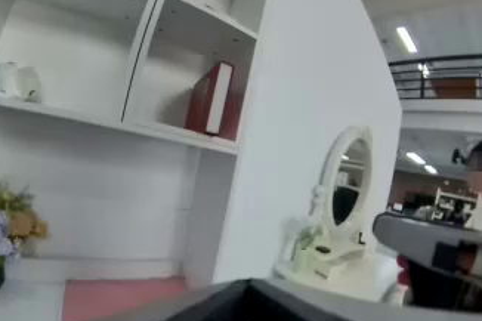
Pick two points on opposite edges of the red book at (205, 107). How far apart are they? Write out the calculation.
Actual size ~ 16.8 cm
Edges: (200, 132), (216, 63)
Size in the image = sqrt((216 - 200)**2 + (132 - 63)**2) = 71 px
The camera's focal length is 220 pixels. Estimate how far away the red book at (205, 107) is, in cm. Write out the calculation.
Distance from the camera = focal length * actual size / size in the image = 220 * 16.8 / 71 = 52.1 cm
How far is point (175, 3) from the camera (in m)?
0.439
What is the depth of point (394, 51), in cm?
365.3
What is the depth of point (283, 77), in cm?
90.5
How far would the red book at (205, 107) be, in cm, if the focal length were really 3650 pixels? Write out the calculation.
Distance from the camera = focal length * actual size / size in the image = 3650 * 16.8 / 71 = 863.7 cm
